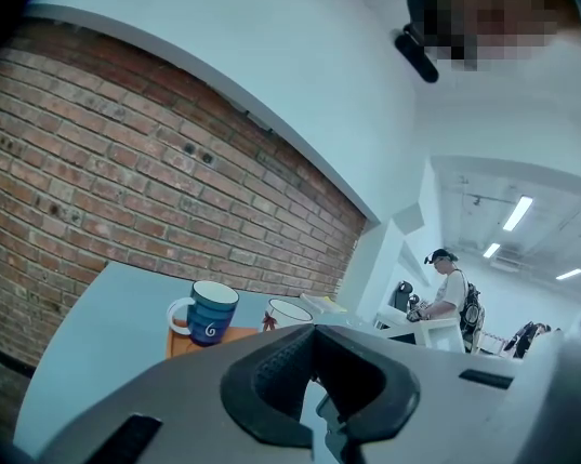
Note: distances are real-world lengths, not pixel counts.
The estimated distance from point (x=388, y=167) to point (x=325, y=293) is 0.980 metres.
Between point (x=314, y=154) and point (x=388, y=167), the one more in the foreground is point (x=314, y=154).
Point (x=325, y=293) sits 1.022 metres from the camera.
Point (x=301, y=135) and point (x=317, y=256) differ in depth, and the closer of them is point (x=301, y=135).
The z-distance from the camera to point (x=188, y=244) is 0.545 metres.
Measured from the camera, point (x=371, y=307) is 1.080 metres away.
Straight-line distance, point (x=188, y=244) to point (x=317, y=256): 0.651 metres.
